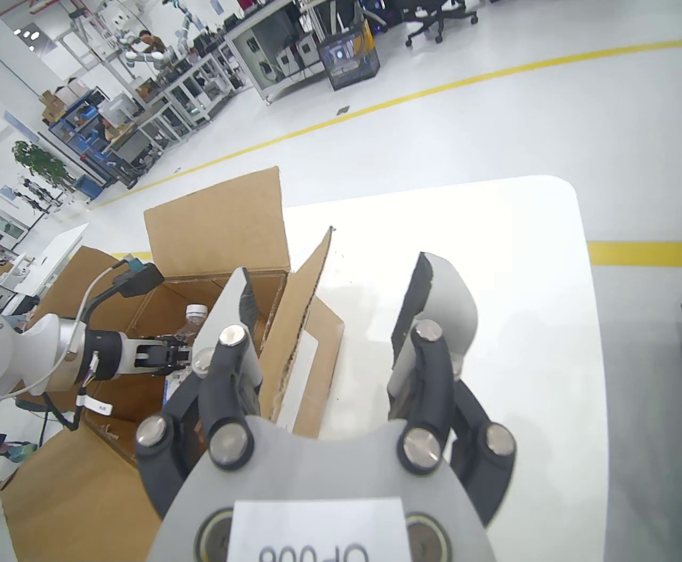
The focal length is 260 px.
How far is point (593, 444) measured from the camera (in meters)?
0.213

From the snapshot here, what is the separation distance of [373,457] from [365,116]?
259.1 cm

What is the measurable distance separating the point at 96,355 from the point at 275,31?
4102 millimetres

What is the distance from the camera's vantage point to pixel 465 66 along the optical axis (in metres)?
2.029

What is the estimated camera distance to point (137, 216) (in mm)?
3181

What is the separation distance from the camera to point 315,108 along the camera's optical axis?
2.802m

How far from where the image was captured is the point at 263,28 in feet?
9.744

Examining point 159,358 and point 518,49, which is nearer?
point 159,358

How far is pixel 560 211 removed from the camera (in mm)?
350

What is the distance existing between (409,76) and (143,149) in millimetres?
4812

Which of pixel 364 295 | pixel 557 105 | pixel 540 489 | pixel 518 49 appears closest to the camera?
pixel 540 489

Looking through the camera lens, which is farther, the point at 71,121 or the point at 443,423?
the point at 71,121

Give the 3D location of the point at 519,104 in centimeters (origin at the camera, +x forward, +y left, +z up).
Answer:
(152.6, -119.1, 105.2)

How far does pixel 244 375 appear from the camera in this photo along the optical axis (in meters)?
0.081

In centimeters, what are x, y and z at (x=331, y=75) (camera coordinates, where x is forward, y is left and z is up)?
(269.9, 2.7, 210.8)

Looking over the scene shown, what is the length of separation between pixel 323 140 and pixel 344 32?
118.6cm

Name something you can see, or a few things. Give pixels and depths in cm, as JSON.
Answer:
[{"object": "white table", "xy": [506, 240], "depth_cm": 36.4}]

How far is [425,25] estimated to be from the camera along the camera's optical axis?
2.497 m
